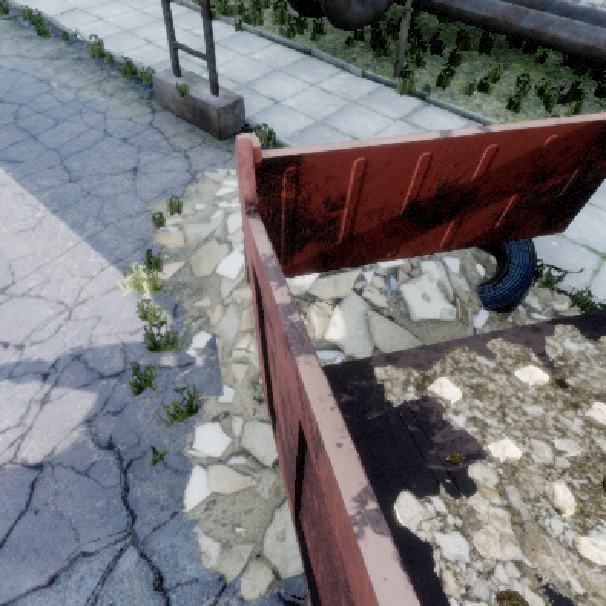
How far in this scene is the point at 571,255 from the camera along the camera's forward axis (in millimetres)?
6407

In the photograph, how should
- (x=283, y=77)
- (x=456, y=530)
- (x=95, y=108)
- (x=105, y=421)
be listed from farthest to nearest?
1. (x=283, y=77)
2. (x=95, y=108)
3. (x=105, y=421)
4. (x=456, y=530)

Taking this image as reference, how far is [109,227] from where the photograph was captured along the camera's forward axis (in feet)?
21.7

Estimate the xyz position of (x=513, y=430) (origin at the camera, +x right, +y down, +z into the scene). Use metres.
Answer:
(1.24, 0.72, 2.98)

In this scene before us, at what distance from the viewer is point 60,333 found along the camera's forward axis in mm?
5526

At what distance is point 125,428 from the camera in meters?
4.82

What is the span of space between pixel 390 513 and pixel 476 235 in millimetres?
2559

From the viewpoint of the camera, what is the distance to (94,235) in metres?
6.51

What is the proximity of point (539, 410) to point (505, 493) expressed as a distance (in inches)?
27.1

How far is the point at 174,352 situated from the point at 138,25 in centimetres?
956

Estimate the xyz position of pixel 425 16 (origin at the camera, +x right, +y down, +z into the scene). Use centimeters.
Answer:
(323, -754, 1192)

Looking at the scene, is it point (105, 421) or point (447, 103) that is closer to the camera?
point (105, 421)

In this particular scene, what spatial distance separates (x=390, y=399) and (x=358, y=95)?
747 cm

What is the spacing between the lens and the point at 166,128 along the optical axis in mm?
8218

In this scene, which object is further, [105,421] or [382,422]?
[105,421]

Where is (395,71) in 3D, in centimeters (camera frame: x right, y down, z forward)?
(190, -478, 949)

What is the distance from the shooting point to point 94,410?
4.98m

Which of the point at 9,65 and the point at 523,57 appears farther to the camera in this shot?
the point at 523,57

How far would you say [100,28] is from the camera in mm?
10952

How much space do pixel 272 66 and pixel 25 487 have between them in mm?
8609

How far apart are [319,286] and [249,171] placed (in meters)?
2.54

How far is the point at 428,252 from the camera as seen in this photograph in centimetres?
433

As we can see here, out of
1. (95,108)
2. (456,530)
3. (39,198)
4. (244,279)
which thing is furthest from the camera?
(95,108)
